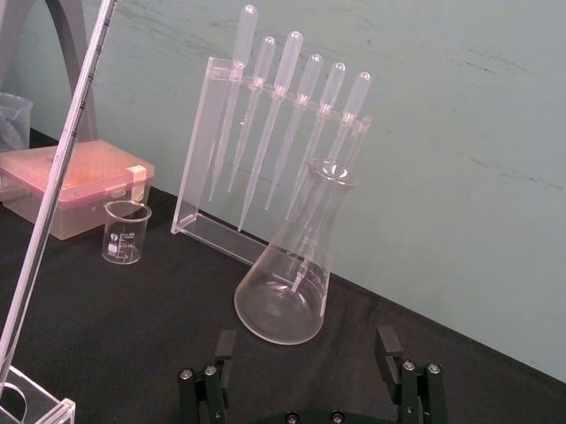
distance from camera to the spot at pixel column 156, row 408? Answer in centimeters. around 21.8 cm
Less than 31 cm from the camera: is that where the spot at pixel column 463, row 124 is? no
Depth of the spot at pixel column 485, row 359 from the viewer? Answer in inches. around 14.5 in
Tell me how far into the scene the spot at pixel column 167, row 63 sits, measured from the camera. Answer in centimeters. around 69.0 cm
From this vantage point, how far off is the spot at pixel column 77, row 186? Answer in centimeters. around 31.3 cm
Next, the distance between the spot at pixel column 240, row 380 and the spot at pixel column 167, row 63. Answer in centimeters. around 64.3 cm
